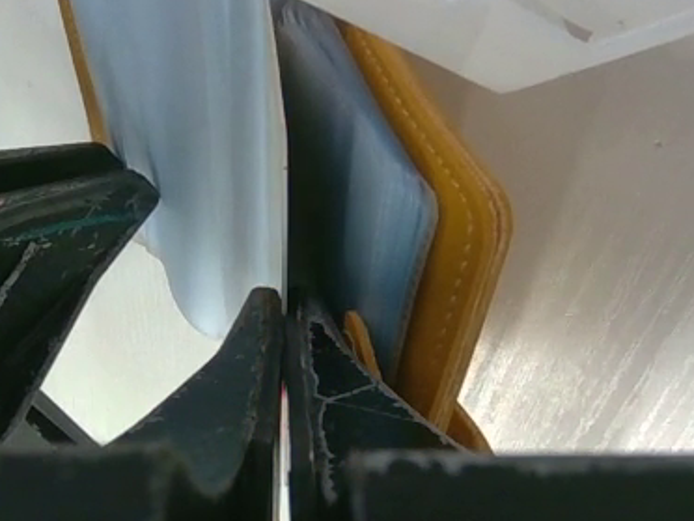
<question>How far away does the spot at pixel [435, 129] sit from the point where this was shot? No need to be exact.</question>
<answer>0.14m</answer>
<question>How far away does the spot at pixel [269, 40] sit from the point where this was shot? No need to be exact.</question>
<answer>0.16m</answer>
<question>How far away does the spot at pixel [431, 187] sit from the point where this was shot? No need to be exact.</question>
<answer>0.14m</answer>
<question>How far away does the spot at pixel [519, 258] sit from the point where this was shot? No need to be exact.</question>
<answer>0.16m</answer>
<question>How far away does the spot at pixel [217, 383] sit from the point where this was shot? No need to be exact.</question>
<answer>0.10m</answer>
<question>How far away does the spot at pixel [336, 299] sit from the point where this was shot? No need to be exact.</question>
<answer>0.16m</answer>
